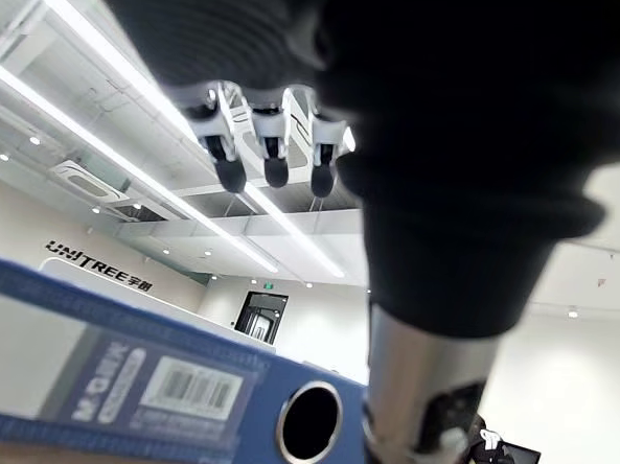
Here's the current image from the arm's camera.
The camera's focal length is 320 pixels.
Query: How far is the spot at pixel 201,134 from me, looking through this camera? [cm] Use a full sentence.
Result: The distance from the camera to the spot at pixel 201,134 is 14 cm.
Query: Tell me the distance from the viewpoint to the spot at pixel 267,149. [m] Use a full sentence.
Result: From the viewpoint of this photo, the spot at pixel 267,149 is 0.18 m away.
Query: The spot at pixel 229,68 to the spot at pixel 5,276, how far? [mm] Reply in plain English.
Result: Straight-line distance, the spot at pixel 229,68 to the spot at pixel 5,276: 77 mm.
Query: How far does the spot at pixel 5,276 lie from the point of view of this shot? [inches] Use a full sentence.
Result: Seen from the camera, the spot at pixel 5,276 lies at a depth of 3 in.
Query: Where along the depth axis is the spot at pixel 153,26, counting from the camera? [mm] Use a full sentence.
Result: Along the camera's viewing axis, the spot at pixel 153,26 is 66 mm out.
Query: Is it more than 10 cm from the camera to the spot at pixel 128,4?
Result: nope
